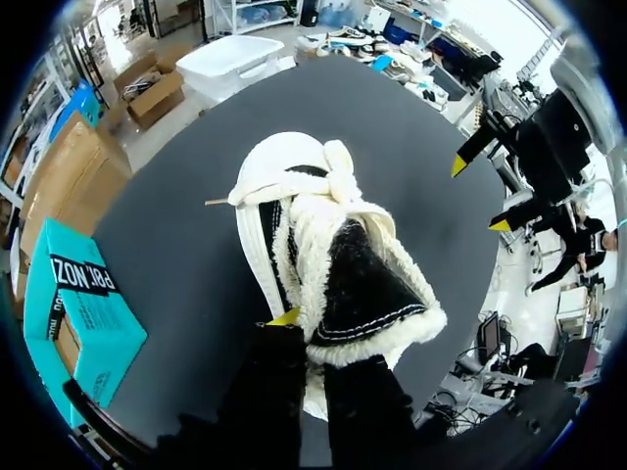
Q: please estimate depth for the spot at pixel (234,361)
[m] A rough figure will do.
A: 0.23 m
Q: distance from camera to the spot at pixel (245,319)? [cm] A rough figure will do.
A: 25 cm
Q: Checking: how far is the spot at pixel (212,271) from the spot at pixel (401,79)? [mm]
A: 1222 mm
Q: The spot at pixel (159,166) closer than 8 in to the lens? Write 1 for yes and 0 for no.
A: 0
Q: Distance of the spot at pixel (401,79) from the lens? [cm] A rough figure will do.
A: 84 cm
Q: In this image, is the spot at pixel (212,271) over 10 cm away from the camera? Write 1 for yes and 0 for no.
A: 1
